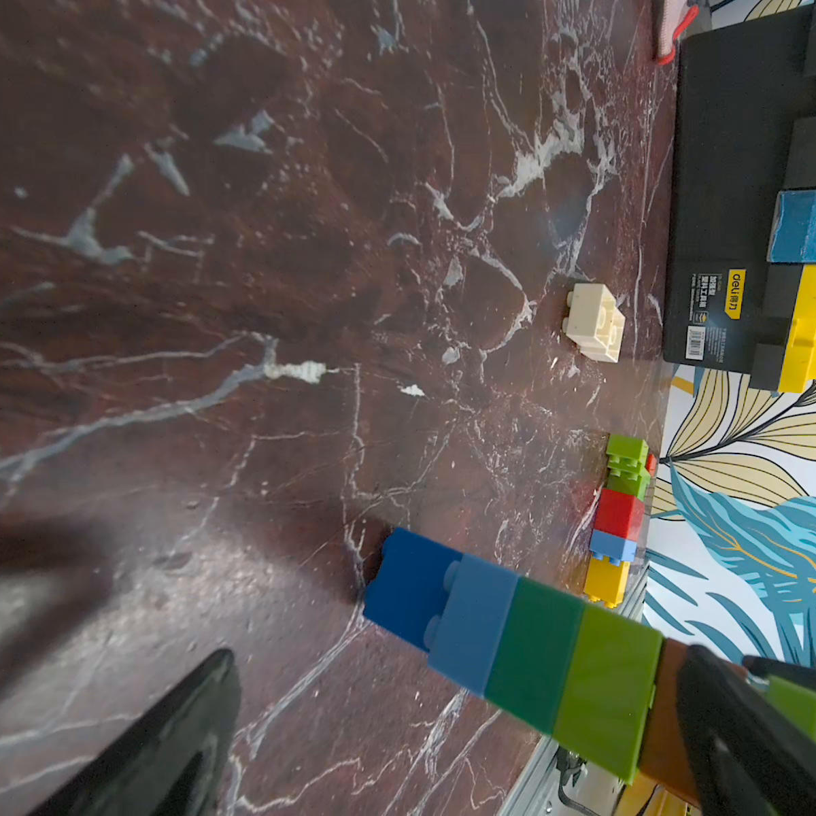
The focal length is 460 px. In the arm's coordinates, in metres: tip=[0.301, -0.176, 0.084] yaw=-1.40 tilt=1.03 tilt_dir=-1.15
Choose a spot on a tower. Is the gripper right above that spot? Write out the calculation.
Tower: pixel (512, 644)
Where the gripper would land: (256, 562)
Offset right in the picture ≈ 0.029 m
Offset up in the picture ≈ -0.016 m
Picture right, in the arm's axes = (cos(yaw), sin(yaw)) = (cos(-1.40), sin(-1.40)) = (0.170, -0.985)
Picture up, in the arm's axes = (-sin(yaw), cos(yaw)) = (0.985, 0.170)
Move = offset right · picture right + offset up · picture up = 0.029 · (0.170, -0.985) + (-0.016) · (0.985, 0.170) = (-0.011, -0.031) m
Goal = tip + move = (0.301, -0.176) + (-0.011, -0.031) = (0.290, -0.207) m
Distance to move = √((-0.011)² + (-0.031)²) = 0.033 m
Lined up (within 0.02 m)? 0.033 ≥ 0.02, so no
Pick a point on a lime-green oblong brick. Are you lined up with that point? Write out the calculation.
Lime-green oblong brick: pixel (797, 698)
Where the gripper would land: (256, 562)
Offset right in the picture ≈ 0.040 m
Offset up in the picture ≈ -0.009 m
Picture right, in the arm's axes = (cos(yaw), sin(yaw)) = (cos(-1.40), sin(-1.40)) = (0.170, -0.985)
Picture up, in the arm's axes = (-sin(yaw), cos(yaw)) = (0.985, 0.170)
Move = offset right · picture right + offset up · picture up = 0.040 · (0.170, -0.985) + (-0.009) · (0.985, 0.170) = (-0.002, -0.041) m
Goal = tip + move = (0.301, -0.176) + (-0.002, -0.041) = (0.299, -0.217) m
Distance to move = √((-0.002)² + (-0.041)²) = 0.041 m
Lined up (within 0.02 m)? 0.041 ≥ 0.02, so no
